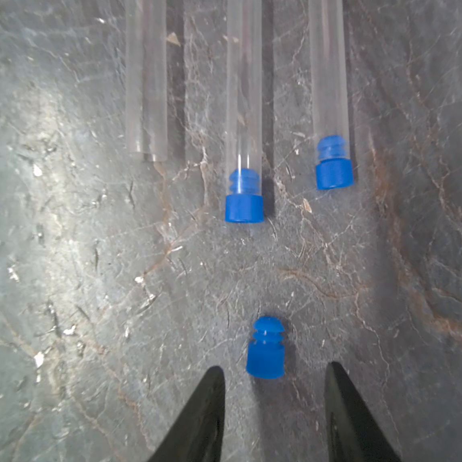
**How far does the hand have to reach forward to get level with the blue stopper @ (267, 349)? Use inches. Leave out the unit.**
0.8

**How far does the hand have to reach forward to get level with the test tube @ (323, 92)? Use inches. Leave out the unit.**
2.9

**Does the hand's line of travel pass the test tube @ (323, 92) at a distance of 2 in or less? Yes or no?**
no

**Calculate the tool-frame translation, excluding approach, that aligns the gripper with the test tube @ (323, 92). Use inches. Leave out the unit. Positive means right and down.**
[0.9, -3.4]

